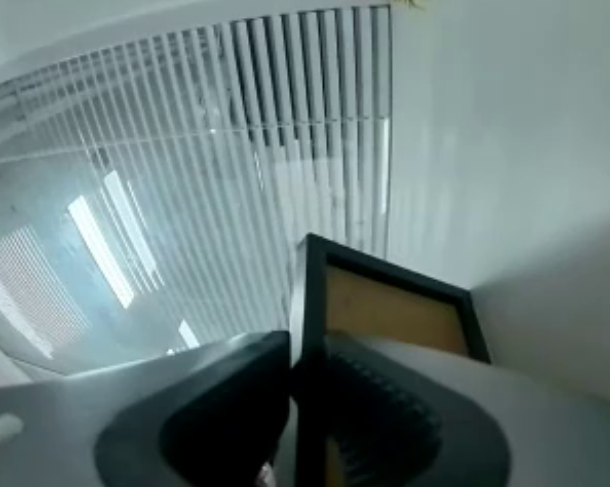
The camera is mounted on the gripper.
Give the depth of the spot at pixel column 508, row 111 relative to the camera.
about 119 mm

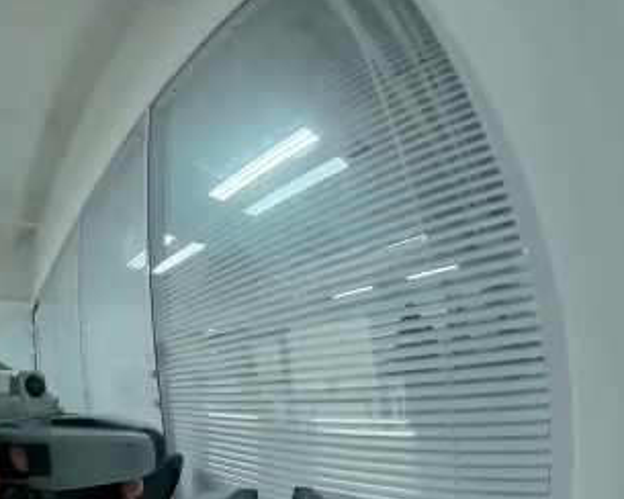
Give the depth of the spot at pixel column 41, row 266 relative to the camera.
about 2268 mm

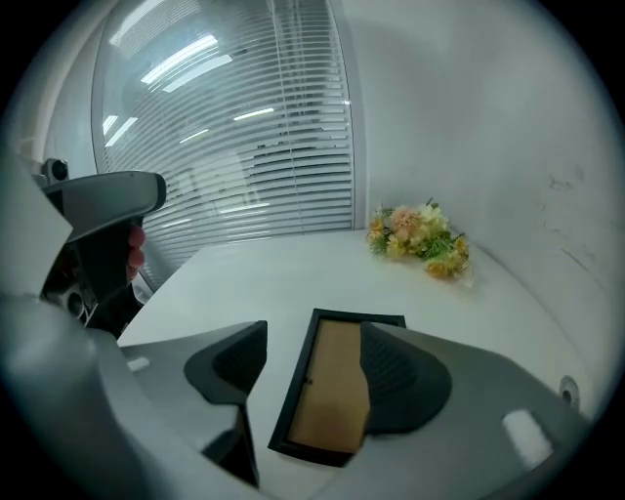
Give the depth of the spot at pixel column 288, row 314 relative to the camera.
about 199 mm

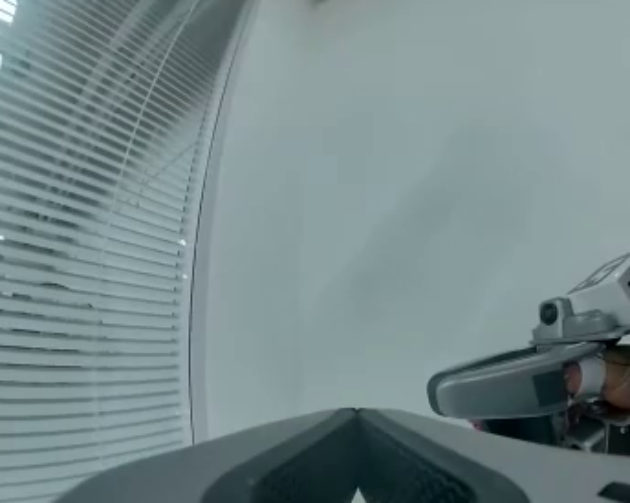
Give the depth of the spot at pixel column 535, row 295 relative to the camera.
about 376 mm

